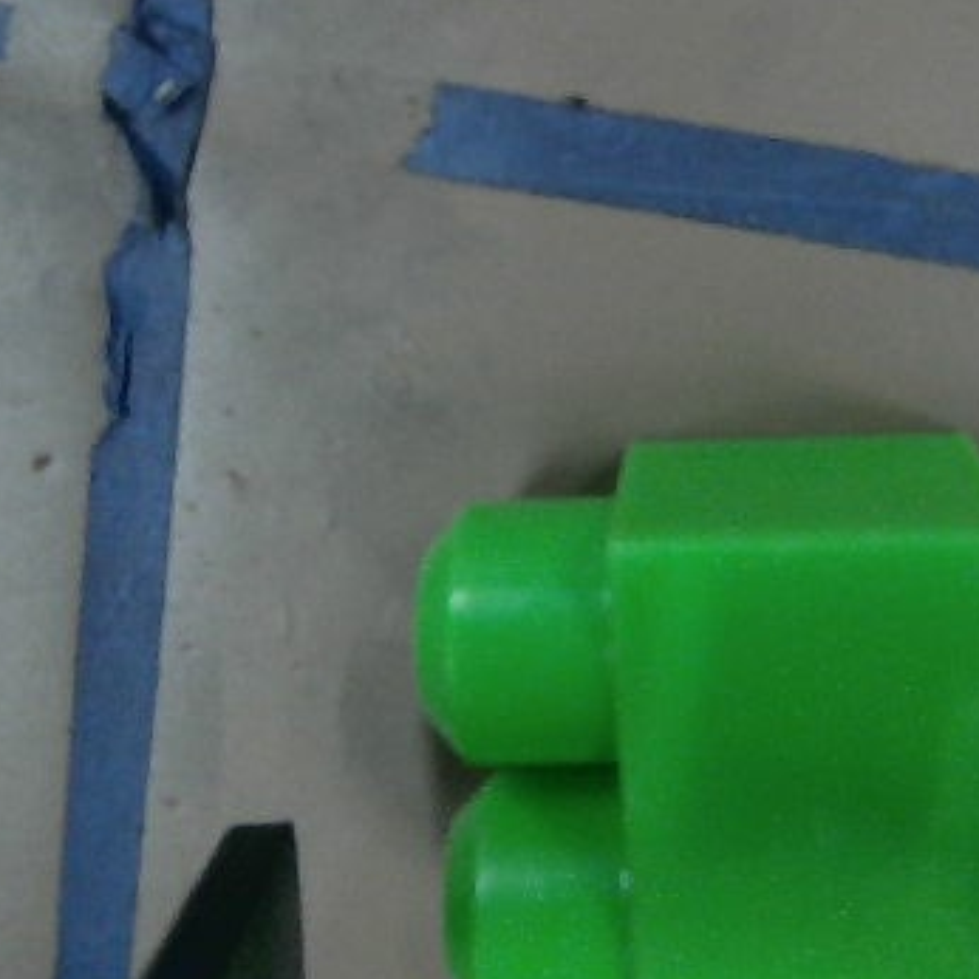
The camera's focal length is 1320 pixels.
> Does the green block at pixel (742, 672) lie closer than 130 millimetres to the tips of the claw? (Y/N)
Y
